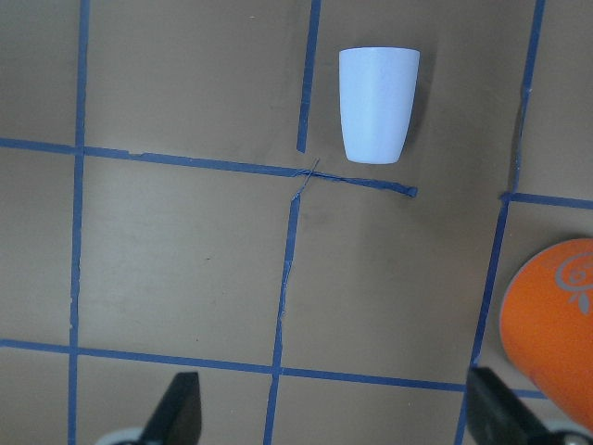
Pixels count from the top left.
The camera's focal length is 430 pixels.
| the surface at [544, 334] depth estimate | 41.7 cm |
| the surface at [44, 387] distance from the surface at [220, 134] | 37.3 cm |
| 3D dist the surface at [390, 368] to the surface at [228, 101] | 36.3 cm |
| lens-to-surface at [89, 340] distance | 51.1 cm |
| the surface at [89, 340] → the surface at [544, 334] length | 49.8 cm |
| the surface at [228, 101] z distance from camera | 46.8 cm |
| the surface at [363, 274] depth value | 49.9 cm |
